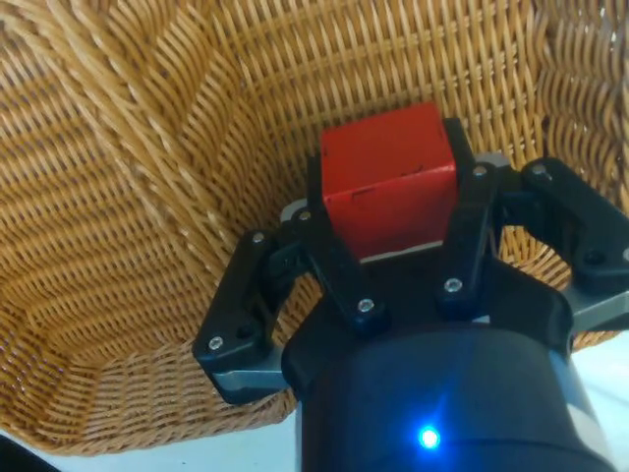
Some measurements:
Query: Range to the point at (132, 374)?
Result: 0.421 m
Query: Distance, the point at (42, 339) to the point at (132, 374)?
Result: 0.063 m
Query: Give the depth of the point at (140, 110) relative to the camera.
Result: 0.220 m
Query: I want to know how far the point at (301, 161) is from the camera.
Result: 0.299 m
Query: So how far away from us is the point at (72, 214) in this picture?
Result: 0.330 m
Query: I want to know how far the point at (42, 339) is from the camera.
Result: 0.407 m
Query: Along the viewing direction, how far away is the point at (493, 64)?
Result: 0.267 m
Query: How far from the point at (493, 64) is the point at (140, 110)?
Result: 0.154 m
